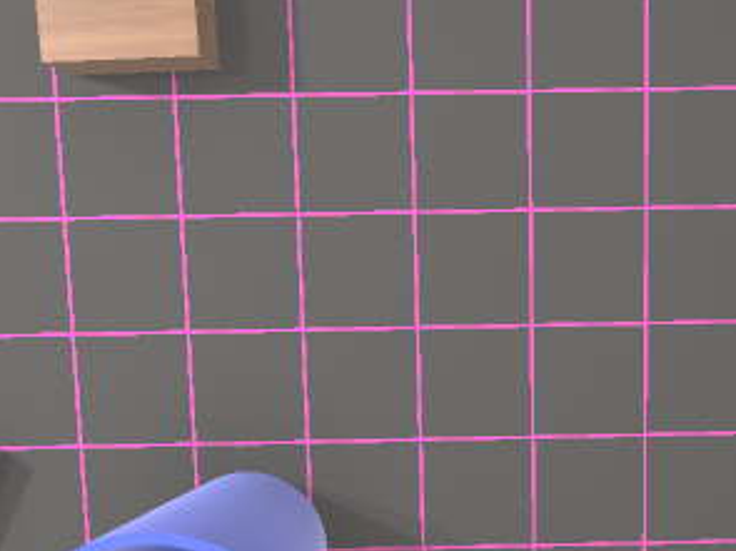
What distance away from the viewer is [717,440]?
0.287 metres

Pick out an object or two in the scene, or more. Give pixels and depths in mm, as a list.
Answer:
- block (125, 18): 278 mm

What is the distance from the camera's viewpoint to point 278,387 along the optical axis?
302 mm

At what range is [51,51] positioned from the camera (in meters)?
0.281

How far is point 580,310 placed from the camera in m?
0.290

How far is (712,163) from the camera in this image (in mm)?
283

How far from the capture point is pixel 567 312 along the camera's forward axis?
0.290 m

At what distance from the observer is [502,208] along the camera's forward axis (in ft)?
0.955
